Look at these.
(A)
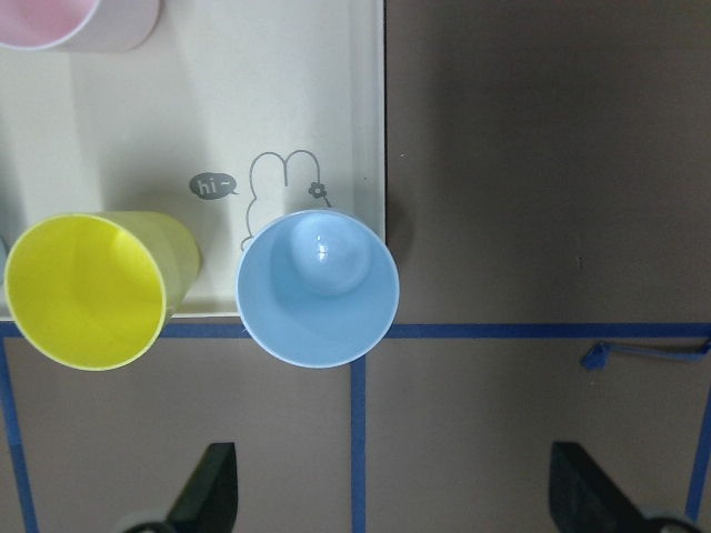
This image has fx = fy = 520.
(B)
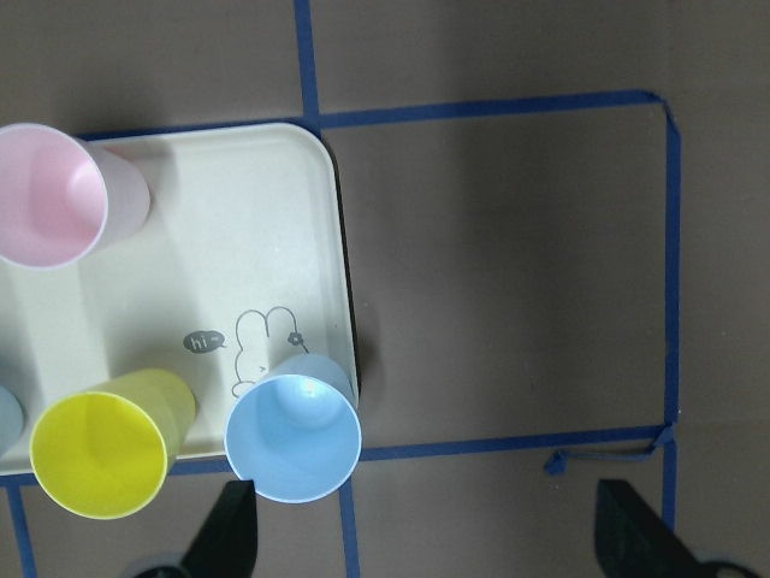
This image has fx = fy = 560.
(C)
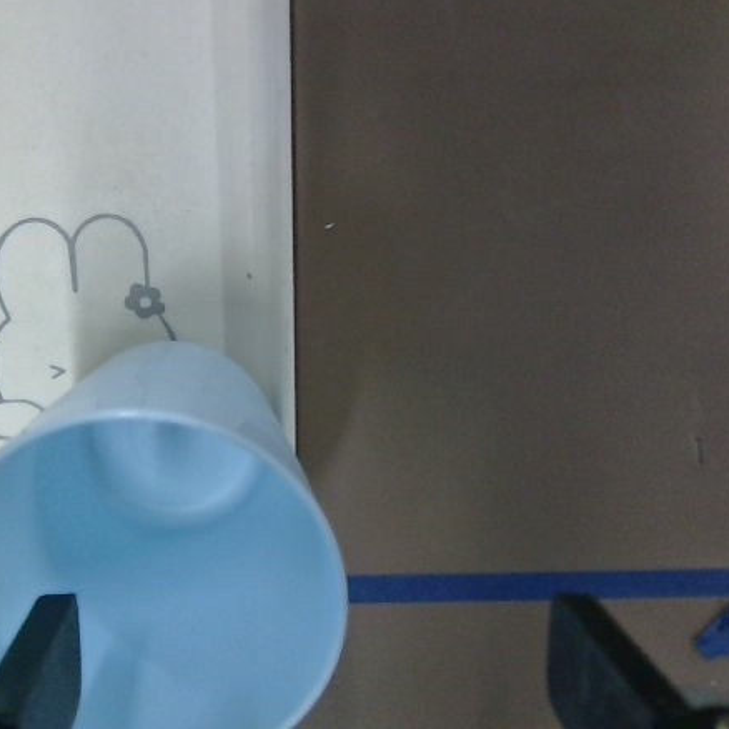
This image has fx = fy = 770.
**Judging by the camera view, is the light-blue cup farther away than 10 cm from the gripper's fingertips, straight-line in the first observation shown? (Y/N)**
Y

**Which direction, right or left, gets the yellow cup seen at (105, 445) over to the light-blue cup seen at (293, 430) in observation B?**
Right

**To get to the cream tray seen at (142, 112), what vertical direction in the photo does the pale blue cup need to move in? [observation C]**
Up

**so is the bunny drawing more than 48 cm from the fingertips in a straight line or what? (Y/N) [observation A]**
N

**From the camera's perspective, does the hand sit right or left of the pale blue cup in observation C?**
Right

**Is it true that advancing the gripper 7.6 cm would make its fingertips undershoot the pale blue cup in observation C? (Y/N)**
N

